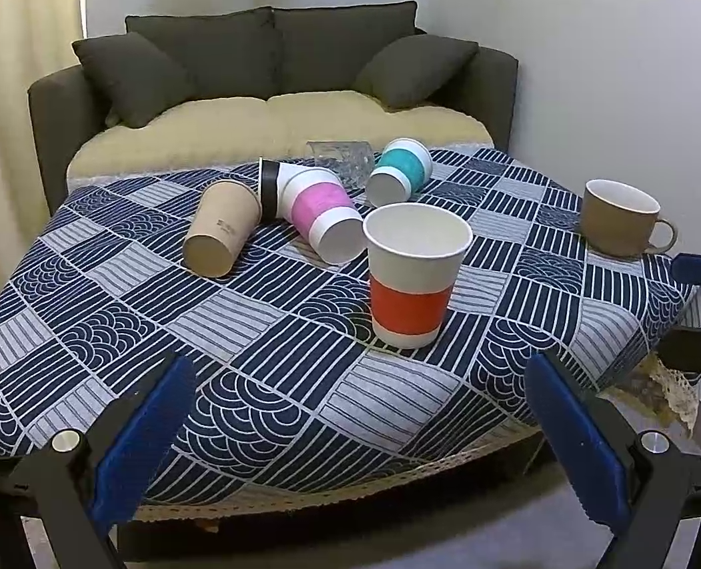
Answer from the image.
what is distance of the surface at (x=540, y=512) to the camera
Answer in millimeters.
Somewhere near 547 mm.
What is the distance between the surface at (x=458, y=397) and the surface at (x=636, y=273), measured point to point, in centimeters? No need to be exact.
Approximately 28 cm.
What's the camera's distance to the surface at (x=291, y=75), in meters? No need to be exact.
Depth: 1.30 m.
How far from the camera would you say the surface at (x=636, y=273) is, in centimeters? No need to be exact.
38 cm.
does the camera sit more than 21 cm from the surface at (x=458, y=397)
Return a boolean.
True
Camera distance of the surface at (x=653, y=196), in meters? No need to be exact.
0.69 m, roughly.
